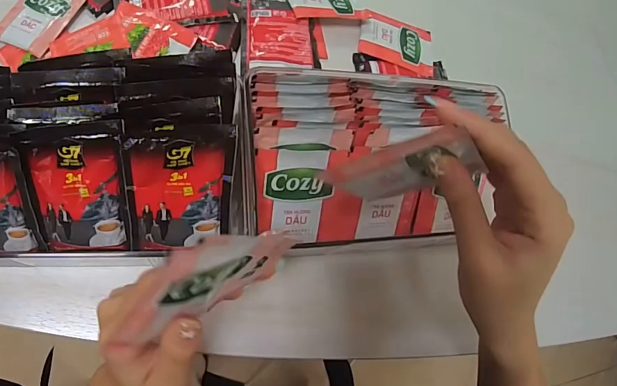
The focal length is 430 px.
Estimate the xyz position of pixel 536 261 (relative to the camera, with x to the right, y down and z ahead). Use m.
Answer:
(0.112, 0.031, 0.183)

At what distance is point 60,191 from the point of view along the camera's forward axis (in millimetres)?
224

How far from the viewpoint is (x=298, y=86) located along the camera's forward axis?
260mm

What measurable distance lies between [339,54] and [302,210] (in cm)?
15.7

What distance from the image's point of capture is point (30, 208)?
219mm

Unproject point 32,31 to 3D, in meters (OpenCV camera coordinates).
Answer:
(-0.222, -0.140, 0.282)

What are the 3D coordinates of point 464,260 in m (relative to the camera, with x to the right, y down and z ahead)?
(0.079, 0.032, 0.202)

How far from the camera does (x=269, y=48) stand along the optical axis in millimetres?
335

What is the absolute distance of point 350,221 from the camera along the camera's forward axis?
0.306 metres

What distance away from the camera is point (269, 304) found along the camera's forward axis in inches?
11.47

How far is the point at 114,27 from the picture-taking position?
30.1 cm

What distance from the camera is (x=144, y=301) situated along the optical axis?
137 mm

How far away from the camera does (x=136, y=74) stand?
21.2cm
